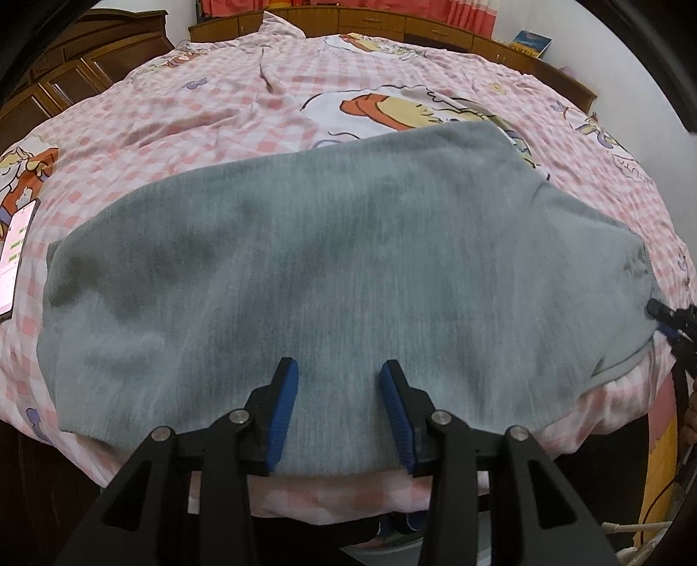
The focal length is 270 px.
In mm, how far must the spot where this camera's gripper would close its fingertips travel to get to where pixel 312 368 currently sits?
24

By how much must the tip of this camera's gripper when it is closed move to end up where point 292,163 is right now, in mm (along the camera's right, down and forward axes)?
(-25, -110, 4)

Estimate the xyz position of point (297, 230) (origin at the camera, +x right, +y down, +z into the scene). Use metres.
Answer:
(-0.018, -0.031, 0.120)

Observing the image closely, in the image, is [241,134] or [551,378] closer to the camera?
[551,378]

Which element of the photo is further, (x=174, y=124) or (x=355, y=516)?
(x=174, y=124)

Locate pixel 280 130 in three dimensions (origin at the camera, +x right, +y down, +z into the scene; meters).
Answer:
(-0.058, -0.168, 0.227)

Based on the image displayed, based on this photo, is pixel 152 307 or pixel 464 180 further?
pixel 464 180

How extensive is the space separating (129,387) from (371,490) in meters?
0.138

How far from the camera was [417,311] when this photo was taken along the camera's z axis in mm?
118

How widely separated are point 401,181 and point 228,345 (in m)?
0.122

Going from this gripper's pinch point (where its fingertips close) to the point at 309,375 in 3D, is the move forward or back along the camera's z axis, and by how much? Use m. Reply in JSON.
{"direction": "back", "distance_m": 0.022}

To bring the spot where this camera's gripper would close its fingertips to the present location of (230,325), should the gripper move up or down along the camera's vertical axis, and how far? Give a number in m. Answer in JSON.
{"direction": "up", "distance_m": 0.022}

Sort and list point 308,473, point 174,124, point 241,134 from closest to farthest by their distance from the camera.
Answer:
1. point 308,473
2. point 241,134
3. point 174,124

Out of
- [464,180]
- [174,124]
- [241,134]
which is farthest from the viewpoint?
[174,124]

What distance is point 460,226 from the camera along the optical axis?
0.131 meters

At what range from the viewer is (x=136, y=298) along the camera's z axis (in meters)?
0.117

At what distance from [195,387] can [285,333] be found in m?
0.049

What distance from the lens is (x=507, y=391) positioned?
0.109m

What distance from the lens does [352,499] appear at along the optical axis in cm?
11.5

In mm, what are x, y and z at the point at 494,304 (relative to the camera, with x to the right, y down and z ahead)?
(81, 4, 121)

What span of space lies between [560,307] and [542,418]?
6.9 centimetres

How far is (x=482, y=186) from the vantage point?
14.0 centimetres

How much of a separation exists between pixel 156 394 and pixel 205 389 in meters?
0.029

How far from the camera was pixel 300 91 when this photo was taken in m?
0.312

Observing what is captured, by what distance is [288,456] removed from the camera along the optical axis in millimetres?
95

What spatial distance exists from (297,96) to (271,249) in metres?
0.325

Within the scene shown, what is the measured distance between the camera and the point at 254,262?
0.116m
